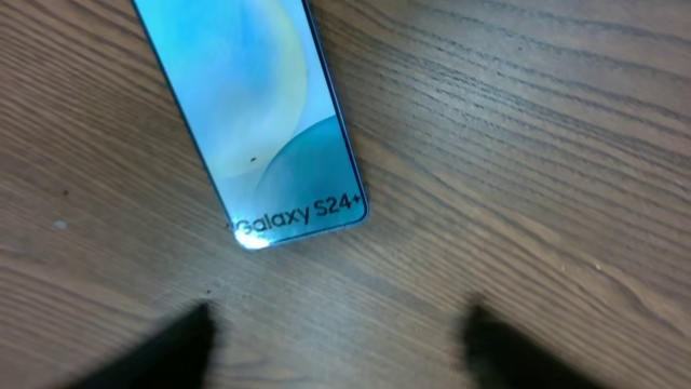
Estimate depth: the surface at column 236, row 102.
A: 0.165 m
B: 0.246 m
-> A
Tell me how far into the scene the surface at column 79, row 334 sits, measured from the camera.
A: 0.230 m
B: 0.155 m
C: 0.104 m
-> A
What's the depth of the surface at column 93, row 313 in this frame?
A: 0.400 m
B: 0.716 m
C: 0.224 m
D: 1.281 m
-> C
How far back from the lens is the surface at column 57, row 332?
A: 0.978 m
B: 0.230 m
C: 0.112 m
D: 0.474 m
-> B
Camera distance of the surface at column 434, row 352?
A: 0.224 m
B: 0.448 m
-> A
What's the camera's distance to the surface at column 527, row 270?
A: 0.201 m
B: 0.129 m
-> A
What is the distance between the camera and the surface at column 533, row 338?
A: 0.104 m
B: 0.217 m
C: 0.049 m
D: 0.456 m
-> B
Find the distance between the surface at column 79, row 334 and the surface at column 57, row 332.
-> 0.014 m
